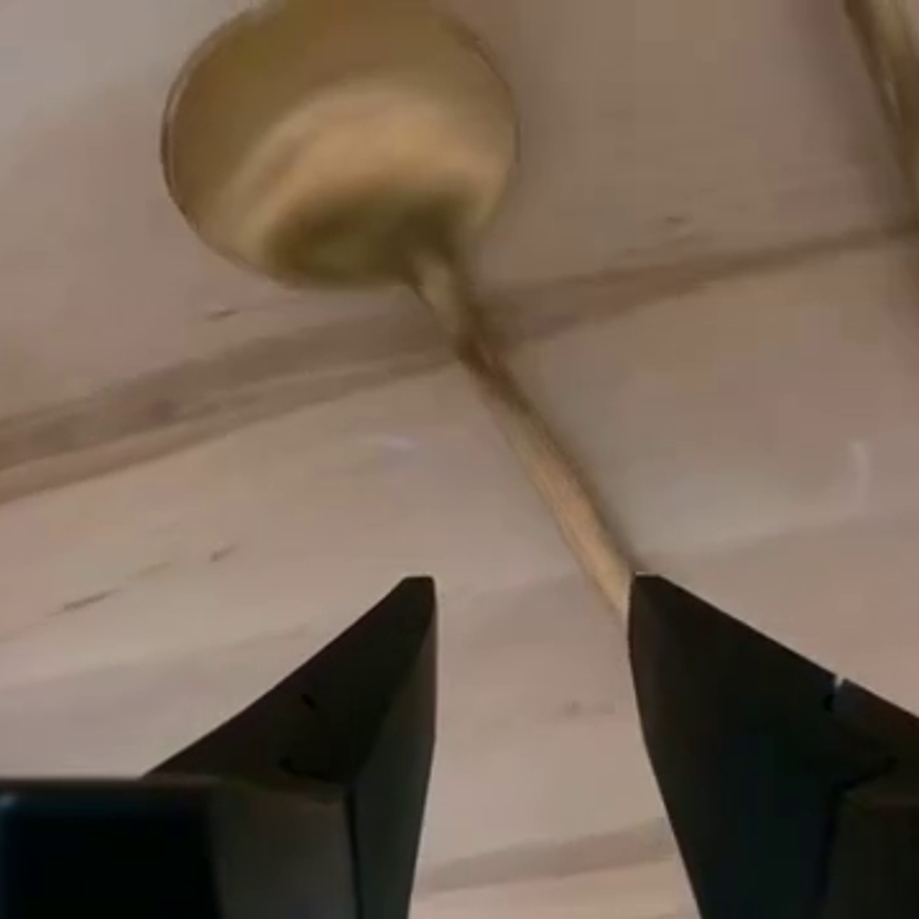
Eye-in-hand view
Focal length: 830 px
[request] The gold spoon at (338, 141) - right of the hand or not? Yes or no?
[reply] no
